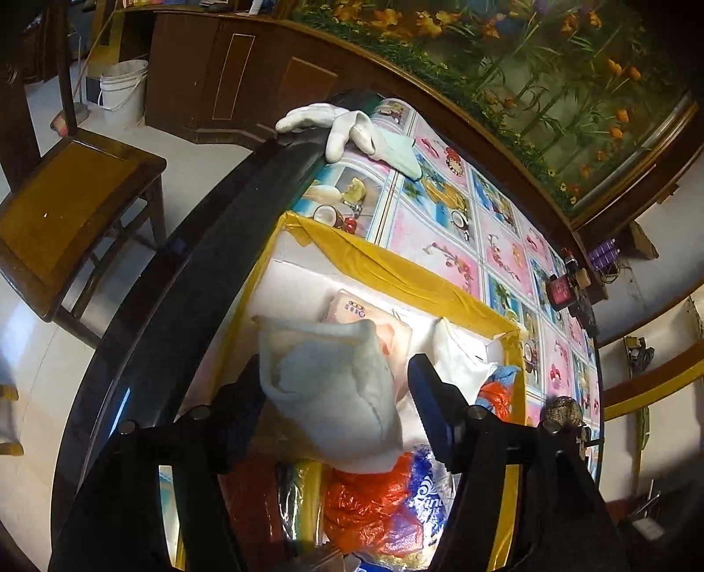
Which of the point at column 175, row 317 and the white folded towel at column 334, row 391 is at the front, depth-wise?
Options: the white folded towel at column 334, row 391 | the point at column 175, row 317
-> the white folded towel at column 334, row 391
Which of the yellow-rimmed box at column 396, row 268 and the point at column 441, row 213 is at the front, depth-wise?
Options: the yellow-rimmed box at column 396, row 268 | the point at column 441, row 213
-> the yellow-rimmed box at column 396, row 268
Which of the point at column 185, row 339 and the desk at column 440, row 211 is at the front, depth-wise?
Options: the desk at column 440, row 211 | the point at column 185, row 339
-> the point at column 185, row 339
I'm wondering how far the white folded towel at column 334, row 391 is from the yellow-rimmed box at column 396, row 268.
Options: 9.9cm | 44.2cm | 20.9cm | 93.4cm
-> 9.9cm
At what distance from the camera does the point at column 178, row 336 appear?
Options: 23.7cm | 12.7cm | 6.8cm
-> 12.7cm
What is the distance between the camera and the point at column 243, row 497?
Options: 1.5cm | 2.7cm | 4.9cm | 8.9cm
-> 8.9cm
